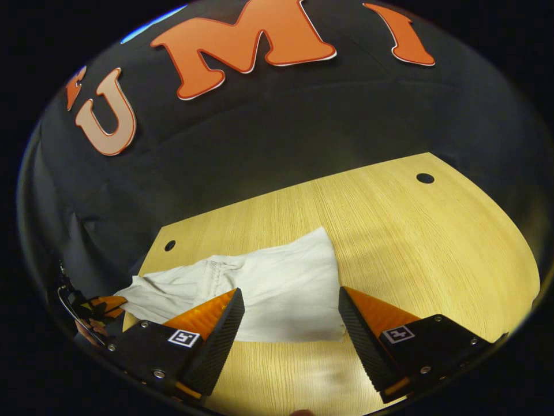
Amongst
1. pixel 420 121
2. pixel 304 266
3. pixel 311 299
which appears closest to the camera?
pixel 311 299

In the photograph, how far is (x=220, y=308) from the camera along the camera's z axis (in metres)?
0.111

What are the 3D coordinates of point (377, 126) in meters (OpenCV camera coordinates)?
(0.263, -0.247, 0.393)

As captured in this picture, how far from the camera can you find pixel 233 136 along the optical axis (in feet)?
1.357

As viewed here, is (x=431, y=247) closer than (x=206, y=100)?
Yes

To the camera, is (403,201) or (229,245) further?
(229,245)

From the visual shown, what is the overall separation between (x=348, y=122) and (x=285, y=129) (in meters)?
0.158

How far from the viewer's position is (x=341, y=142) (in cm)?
44.2

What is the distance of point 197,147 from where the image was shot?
1.404ft

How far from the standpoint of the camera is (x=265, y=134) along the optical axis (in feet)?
1.367

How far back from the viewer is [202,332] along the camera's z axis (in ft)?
0.256

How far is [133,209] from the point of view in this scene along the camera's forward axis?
588 millimetres

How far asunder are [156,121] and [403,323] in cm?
57.1

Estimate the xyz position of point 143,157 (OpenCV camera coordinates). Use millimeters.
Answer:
(-397, -171, 424)

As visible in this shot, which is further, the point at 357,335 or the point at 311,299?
the point at 311,299

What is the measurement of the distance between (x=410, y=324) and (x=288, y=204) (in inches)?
18.57

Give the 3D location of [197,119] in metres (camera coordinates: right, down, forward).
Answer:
(-0.192, -0.239, 0.363)

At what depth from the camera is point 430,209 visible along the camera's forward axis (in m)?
0.315

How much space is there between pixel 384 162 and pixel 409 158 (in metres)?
0.096

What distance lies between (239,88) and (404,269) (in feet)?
1.705

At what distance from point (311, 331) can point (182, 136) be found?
1.745 feet

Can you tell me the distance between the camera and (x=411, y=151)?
0.453 metres

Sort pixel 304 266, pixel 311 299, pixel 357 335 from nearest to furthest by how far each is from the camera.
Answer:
1. pixel 357 335
2. pixel 311 299
3. pixel 304 266
